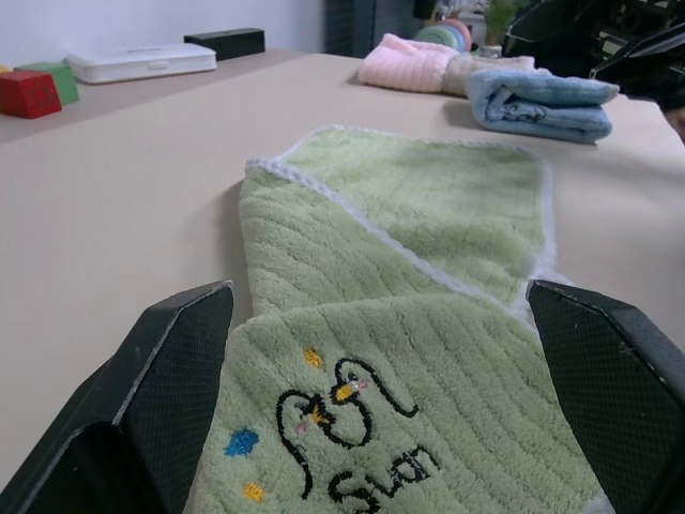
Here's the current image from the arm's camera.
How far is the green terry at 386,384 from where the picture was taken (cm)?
About 14.9 cm.
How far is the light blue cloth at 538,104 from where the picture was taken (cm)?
About 45.8 cm.
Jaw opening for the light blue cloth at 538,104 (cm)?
About 6.4 cm.
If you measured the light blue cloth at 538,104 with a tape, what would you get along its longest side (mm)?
About 146 mm.
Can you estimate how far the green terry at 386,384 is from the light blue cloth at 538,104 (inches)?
About 16.7 in.
